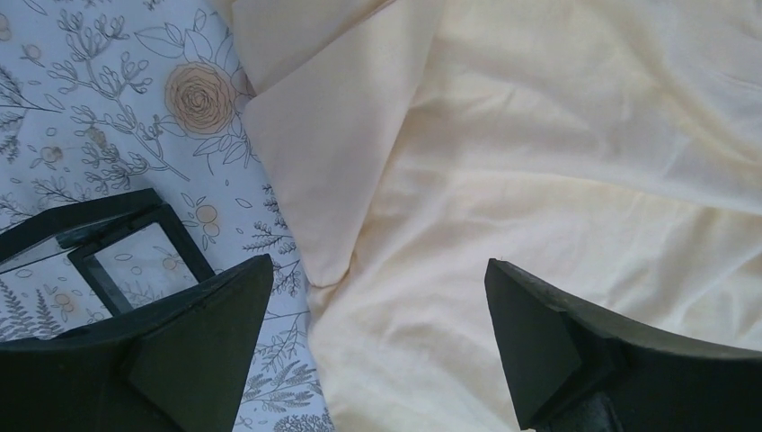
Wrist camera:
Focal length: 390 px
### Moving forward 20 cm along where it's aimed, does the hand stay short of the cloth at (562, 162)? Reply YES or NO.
NO.

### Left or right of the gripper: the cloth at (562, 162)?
The cloth at (562, 162)? right.

